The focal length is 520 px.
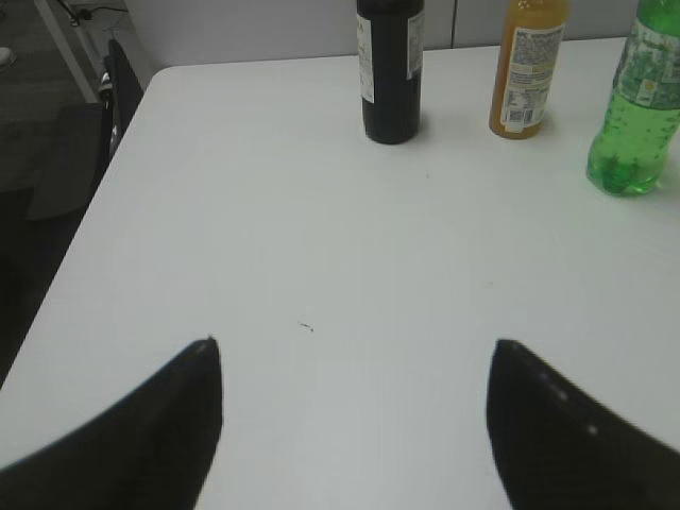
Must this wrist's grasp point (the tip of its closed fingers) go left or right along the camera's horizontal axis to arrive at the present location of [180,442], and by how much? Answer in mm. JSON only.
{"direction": "left", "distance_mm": 31}

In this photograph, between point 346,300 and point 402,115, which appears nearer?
point 346,300

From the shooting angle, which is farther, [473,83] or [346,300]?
[473,83]

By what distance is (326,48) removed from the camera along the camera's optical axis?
2.140 feet

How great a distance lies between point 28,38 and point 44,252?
2.055m

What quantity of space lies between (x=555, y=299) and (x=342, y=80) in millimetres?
365

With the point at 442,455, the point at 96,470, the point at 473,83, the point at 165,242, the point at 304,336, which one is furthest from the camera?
the point at 473,83

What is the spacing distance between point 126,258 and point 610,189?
0.420 metres

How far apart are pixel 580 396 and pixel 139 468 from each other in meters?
0.073

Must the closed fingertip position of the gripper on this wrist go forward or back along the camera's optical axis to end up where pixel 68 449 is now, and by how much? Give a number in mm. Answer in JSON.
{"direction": "back", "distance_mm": 46}

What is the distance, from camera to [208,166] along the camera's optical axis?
53.4cm

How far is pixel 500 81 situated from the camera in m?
0.483

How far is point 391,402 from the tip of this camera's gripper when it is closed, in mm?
244

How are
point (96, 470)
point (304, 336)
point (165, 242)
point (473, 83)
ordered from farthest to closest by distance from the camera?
point (473, 83) > point (165, 242) > point (304, 336) > point (96, 470)

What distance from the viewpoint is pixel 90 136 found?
24.61 inches

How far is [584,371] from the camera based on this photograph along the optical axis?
0.351 meters

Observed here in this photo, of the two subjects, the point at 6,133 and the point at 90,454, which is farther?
the point at 6,133

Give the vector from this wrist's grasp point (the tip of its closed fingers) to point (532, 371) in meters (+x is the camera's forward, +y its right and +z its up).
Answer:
(-0.019, 0.034, 0.007)

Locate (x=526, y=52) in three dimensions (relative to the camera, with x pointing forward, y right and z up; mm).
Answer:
(447, 156, 160)

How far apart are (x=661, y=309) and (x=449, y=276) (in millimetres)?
149

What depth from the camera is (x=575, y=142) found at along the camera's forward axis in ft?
1.660

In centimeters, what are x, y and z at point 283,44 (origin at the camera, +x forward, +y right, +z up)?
(65.0, -7.5, 24.3)

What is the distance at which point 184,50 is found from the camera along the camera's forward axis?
66.2 cm

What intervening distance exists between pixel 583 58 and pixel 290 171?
368mm

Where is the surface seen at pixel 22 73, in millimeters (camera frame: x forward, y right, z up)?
(2027, -1235, 642)

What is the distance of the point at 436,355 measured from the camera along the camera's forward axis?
0.370 metres

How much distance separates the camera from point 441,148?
52.0 cm
